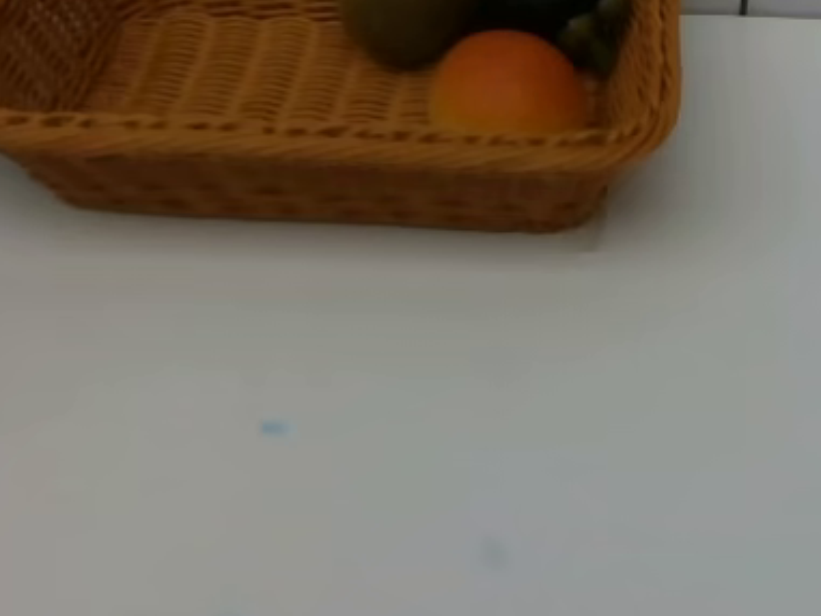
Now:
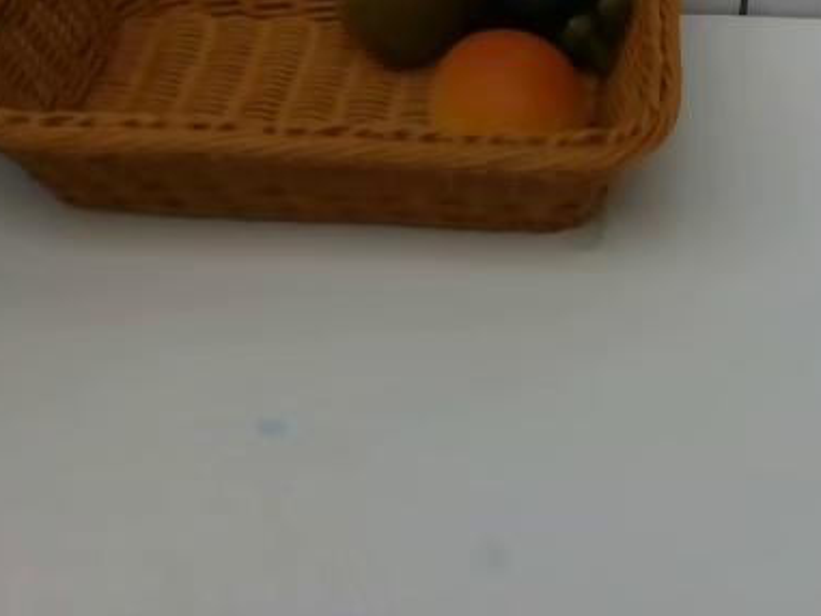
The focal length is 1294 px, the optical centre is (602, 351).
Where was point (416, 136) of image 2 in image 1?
[416, 137]
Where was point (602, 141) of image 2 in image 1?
[602, 141]
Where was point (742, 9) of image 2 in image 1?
[742, 9]
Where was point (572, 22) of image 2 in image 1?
[572, 23]
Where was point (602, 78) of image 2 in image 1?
[602, 79]
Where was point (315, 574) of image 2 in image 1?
[314, 574]
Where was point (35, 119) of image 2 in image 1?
[35, 120]
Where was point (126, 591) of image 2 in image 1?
[124, 591]
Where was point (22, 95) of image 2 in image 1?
[22, 96]
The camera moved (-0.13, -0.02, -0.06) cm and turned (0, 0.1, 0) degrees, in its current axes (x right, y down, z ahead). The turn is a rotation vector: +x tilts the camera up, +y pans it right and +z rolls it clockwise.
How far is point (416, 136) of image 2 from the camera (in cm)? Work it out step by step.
Match in image 1: (416, 137)
Lens distortion: small
Without the rotation = (416, 137) rotated by (0, -0.1, 0) degrees = (414, 137)
Shift in x = 414 - 416 = -2 px, too small to triangulate
Estimated depth ≈ 55.0 cm
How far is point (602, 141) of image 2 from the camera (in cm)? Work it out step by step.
Match in image 1: (602, 141)
Lens distortion: small
Without the rotation = (602, 141) rotated by (0, -0.1, 0) degrees = (600, 141)
Shift in x = 600 - 602 = -2 px, too small to triangulate
Estimated depth ≈ 56.2 cm
